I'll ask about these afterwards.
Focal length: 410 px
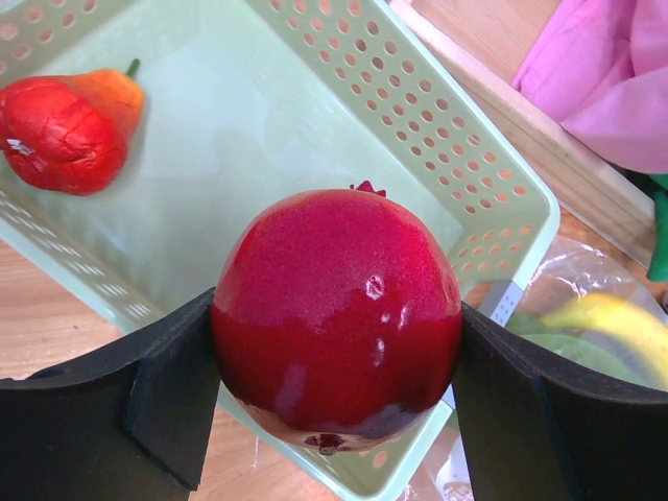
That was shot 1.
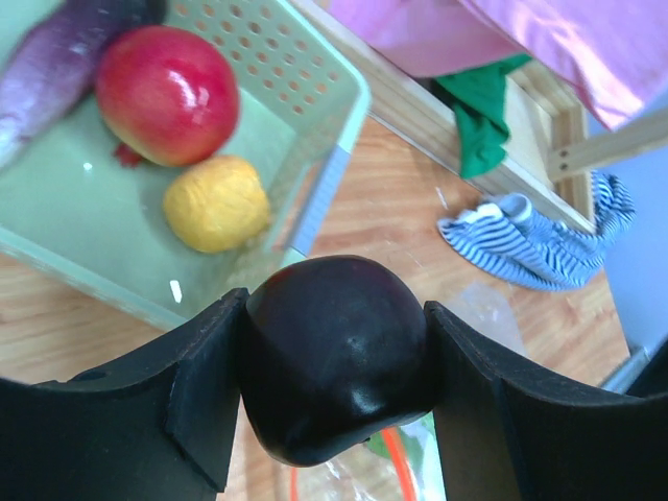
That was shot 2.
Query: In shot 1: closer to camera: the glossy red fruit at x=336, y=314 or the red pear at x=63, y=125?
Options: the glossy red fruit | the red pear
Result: the glossy red fruit
